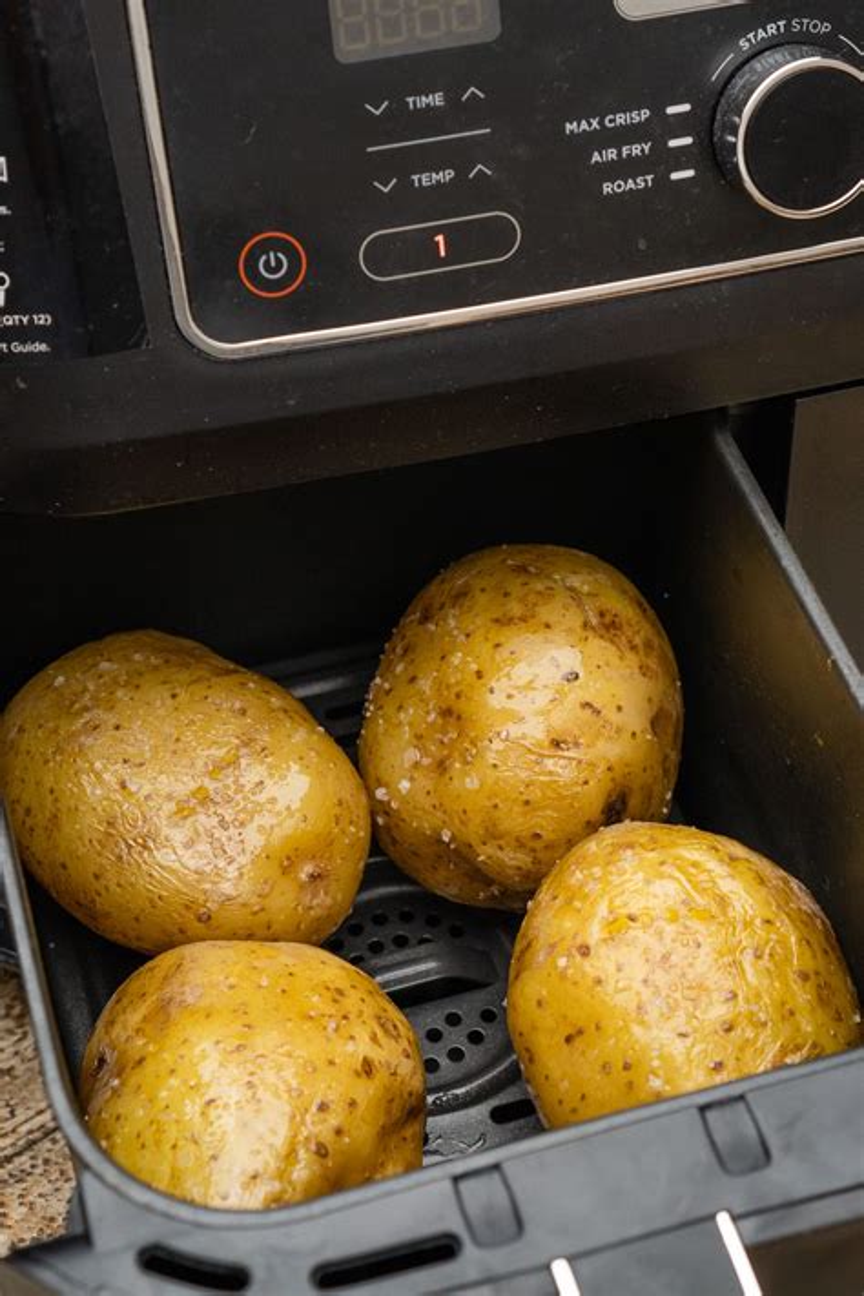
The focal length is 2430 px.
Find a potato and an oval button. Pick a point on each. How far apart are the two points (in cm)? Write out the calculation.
Potato: at (516, 720), depth ≈ 62.0 cm
Oval button: at (440, 246), depth ≈ 53.6 cm
Gap across the image ≈ 10.9 cm
Depth gap = 62.0 − 53.6 = 8.4 cm
Distance = √(gap across the image² + depth gap²) = √(10.9² + 8.4²) = 13.8 cm
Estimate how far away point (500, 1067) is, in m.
0.62
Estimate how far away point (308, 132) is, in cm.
52.1
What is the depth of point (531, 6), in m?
0.52
